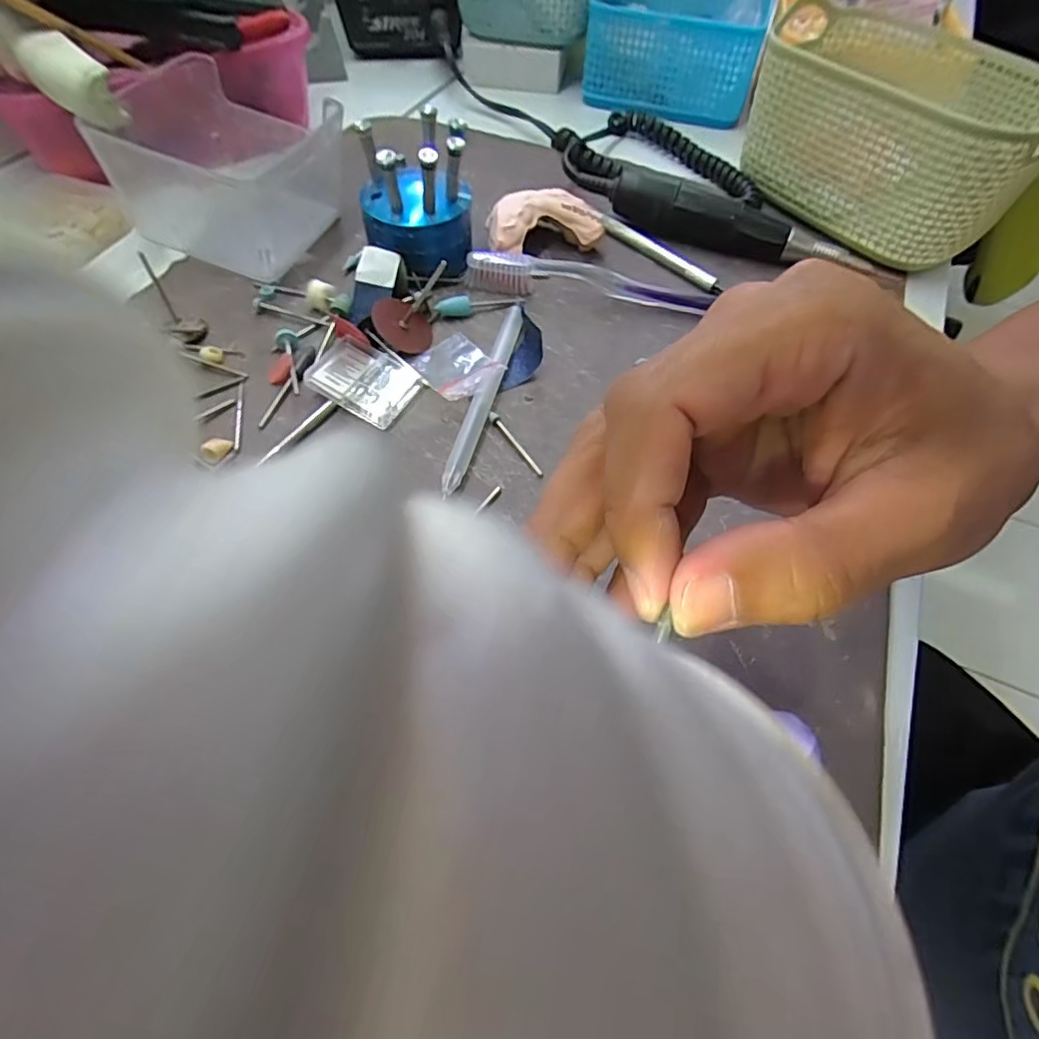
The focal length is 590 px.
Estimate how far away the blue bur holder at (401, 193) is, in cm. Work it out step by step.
Opposite edges: (423, 109), (431, 275)
True size: about 8.8 cm
Size in pixels = sqrt((431 - 423)^2 + (275 - 109)^2) = 166 px
Depth = focal length * true size / size in pixels = 590 * 8.8 / 166 = 31.3 cm
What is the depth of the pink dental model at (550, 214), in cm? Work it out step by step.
Opposite edges: (485, 225), (602, 222)
True size: about 6.8 cm
Size in pixels = sqrt((602 - 485)^2 + (225 - 222)^2) = 117 px
Depth = focal length * true size / size in pixels = 590 * 6.8 / 117 = 34.3 cm
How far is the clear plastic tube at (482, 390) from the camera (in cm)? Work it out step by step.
Opposite edges: (520, 304), (446, 495)
True size: about 9.6 cm
Size in pixels = sqrt((520 - 446)^2 + (495 - 304)^2) = 205 px
Depth = focal length * true size / size in pixels = 590 * 9.6 / 205 = 27.6 cm
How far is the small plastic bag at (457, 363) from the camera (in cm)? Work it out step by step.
Opposite edges: (423, 353), (473, 395)
True size: about 3.1 cm
Size in pixels = sqrt((473 - 423)^2 + (395 - 353)^2) = 65 px
Depth = focal length * true size / size in pixels = 590 * 3.1 / 65 = 28.1 cm
